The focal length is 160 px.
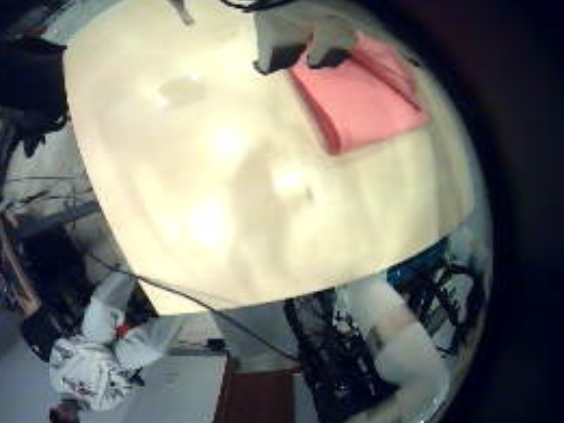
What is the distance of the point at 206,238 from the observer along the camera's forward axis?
217mm

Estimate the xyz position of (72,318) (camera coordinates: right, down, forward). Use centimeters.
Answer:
(-179.9, 92.9, 35.6)

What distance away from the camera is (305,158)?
0.23m

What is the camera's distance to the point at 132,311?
2.305 feet

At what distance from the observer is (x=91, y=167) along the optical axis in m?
0.15

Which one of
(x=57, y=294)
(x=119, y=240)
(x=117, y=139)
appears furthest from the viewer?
(x=57, y=294)

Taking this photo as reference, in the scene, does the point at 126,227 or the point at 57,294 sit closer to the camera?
the point at 126,227

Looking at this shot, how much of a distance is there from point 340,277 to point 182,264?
269 mm

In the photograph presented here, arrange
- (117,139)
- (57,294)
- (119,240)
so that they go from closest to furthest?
(117,139) → (119,240) → (57,294)

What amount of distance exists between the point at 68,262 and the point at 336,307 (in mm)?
2128

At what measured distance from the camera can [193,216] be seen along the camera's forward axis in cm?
20.7

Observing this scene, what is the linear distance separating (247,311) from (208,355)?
4.621 ft

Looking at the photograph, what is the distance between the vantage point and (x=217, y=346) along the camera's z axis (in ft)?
3.61

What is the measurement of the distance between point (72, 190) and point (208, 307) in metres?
1.66

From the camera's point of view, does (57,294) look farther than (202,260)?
Yes

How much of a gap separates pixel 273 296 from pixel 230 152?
0.23 metres

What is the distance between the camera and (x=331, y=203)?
0.808 feet

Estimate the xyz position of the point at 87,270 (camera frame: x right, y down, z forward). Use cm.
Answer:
(-187.8, 51.3, 71.9)

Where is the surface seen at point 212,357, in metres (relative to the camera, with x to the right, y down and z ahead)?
(-0.535, 1.454, 1.100)

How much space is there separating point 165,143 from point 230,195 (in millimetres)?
118

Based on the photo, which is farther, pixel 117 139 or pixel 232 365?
pixel 232 365

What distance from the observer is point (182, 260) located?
0.21 meters

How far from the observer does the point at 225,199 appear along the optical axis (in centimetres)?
21.4
